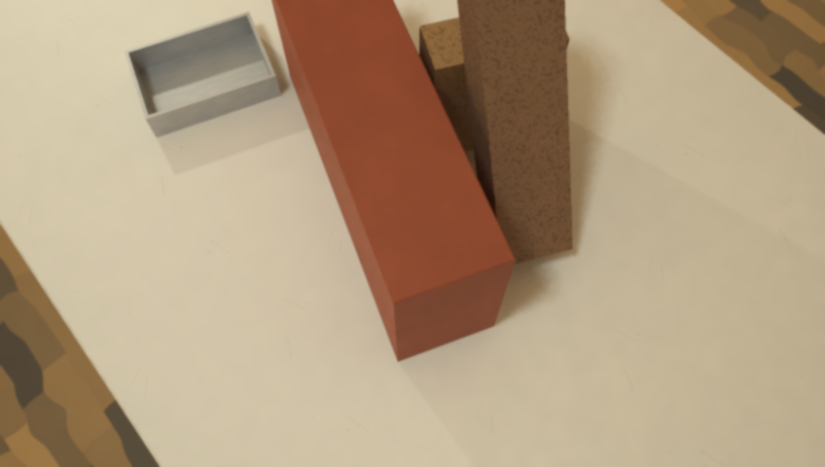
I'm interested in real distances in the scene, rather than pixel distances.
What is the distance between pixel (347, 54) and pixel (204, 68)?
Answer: About 195 mm.
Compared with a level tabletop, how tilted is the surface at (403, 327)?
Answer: About 90°.
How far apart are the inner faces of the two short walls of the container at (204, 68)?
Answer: About 99 mm.
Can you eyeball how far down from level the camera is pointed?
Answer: About 65°.
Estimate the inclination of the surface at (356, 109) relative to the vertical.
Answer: About 90°.
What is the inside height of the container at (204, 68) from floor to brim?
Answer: About 24 mm.
